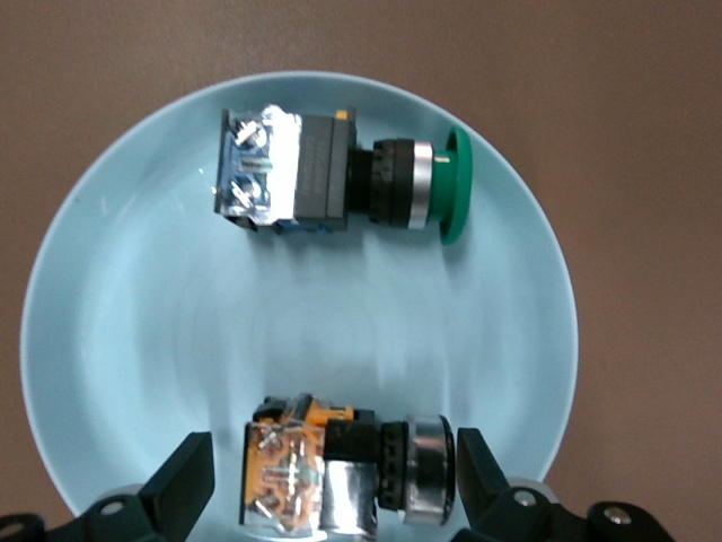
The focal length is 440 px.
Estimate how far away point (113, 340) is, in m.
0.156
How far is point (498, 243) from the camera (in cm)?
16.0
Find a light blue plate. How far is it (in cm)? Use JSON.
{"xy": [169, 316], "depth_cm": 15.8}
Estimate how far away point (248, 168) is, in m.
0.133
